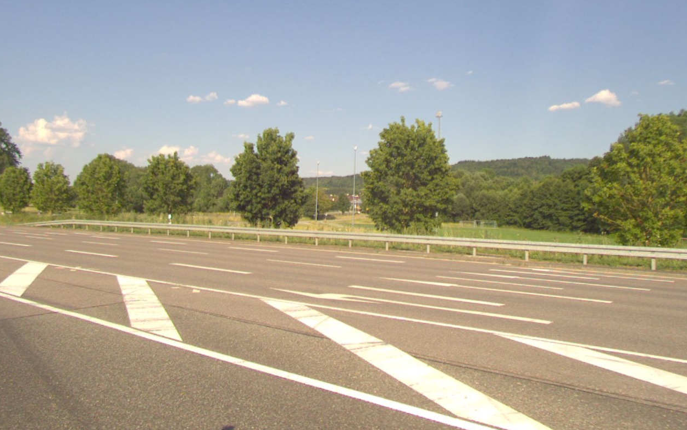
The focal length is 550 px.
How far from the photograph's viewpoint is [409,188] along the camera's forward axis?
122 ft

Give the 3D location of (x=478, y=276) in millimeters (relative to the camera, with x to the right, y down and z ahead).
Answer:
(2981, 1313, 12343)

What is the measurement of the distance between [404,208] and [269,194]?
13.5 m

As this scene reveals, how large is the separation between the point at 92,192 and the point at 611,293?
6705cm

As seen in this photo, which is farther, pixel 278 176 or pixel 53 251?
pixel 278 176

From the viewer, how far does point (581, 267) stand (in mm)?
16655

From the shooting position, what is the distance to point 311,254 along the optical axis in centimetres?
1713

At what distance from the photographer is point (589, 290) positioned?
10.6 m

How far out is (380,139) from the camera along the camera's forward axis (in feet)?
128

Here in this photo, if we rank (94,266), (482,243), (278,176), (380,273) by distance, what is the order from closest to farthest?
(94,266) < (380,273) < (482,243) < (278,176)

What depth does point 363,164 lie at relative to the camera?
126ft

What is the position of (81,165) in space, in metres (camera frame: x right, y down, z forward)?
(-33.06, -6.09, 67.69)

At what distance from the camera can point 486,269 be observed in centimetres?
1455

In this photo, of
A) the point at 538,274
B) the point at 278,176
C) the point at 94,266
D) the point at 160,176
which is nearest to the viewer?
the point at 94,266

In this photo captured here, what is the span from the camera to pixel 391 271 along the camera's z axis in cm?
1245

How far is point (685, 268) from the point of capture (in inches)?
648

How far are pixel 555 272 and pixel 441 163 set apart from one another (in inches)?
964

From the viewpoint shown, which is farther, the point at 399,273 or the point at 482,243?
the point at 482,243

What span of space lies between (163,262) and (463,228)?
16922 mm

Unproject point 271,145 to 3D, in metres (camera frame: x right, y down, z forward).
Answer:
(-6.05, -5.61, 45.40)

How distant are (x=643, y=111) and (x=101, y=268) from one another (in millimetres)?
27595

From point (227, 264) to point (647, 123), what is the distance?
2511cm

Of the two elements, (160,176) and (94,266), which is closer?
(94,266)
